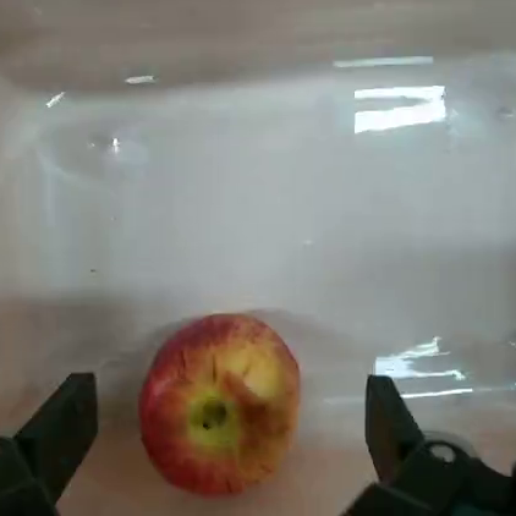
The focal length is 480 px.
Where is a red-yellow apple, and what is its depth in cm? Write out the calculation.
Position in the image: (220, 396)
Edge pixels: (140, 404), (297, 404)
Size in pixels = 297 - 140 = 157 px
Real size: about 6.2 cm
Depth = focal length * real size / size in pixels = 480 * 6.2 / 157 = 19.0 cm
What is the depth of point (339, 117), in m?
0.235
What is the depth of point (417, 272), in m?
0.240
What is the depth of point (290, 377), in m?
0.195
